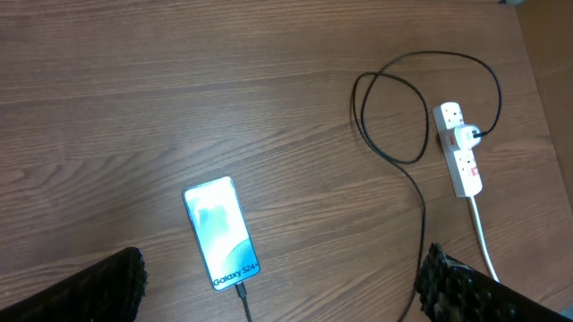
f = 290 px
Roughly how long would you say the phone @ (x=211, y=199) is?
Answer:
15.7cm.
Estimate the phone @ (x=211, y=199)'s real width, not how big it looks in the image.
Answer:
7.3cm.
please estimate depth for the socket @ (x=448, y=117)
Answer:
62.2cm.
Next, the distance between the socket @ (x=448, y=117) and the phone @ (x=211, y=199).
Answer:
51.9cm.
